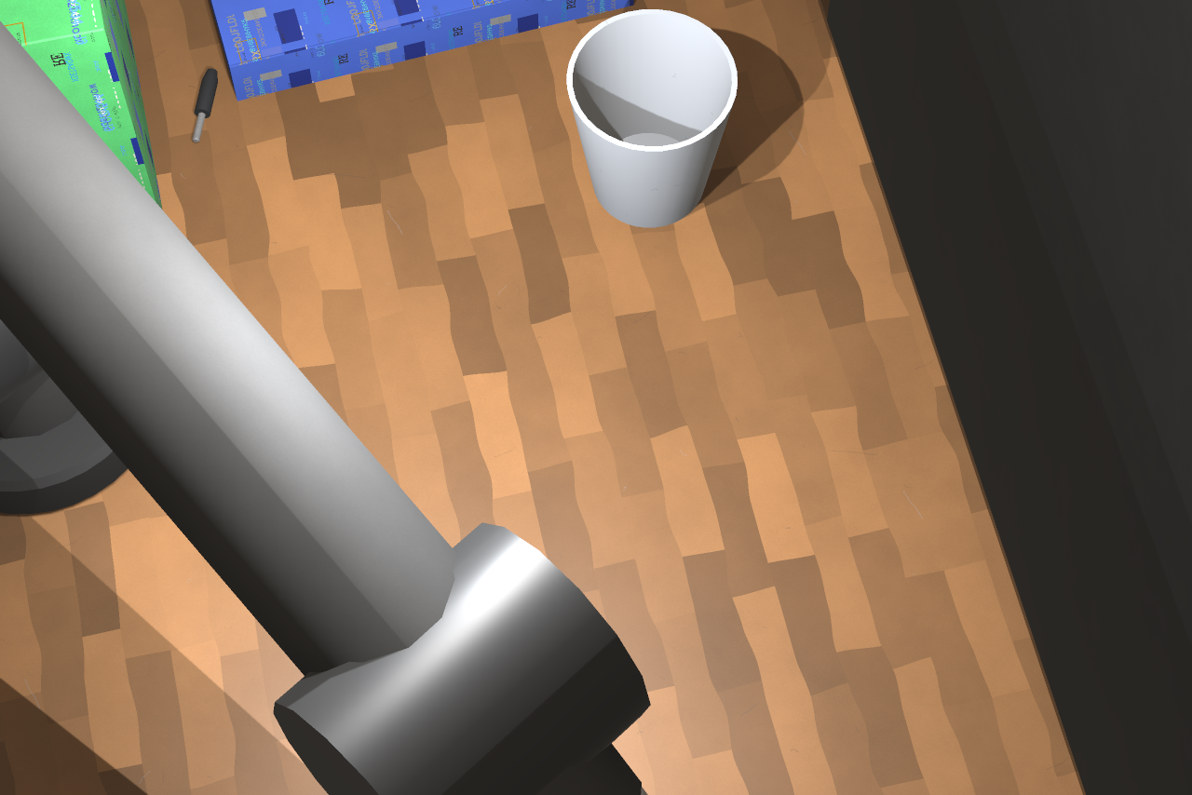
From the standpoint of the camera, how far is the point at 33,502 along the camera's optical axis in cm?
126.4

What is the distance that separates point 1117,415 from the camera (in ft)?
5.275

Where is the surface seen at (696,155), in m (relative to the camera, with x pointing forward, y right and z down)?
(1.286, 0.051, -0.124)

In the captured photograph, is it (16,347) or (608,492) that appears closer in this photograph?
(16,347)

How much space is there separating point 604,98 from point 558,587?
0.450 meters

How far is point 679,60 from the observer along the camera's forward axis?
132.7 cm

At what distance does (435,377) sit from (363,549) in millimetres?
367

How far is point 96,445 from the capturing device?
125.8 cm

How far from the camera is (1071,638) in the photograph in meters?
1.822

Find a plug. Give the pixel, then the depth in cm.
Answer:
[205, 101], 138.4 cm

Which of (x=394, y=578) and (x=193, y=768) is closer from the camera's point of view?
(x=394, y=578)

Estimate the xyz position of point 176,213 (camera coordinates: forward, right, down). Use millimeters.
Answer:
(1361, -227, -100)

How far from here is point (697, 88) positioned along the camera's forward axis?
1.334 meters

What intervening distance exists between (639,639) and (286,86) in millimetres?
381

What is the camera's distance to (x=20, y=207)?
3.142ft

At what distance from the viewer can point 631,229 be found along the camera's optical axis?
1.356 m

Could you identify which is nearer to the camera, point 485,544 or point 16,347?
point 485,544

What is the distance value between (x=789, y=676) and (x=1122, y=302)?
434 millimetres
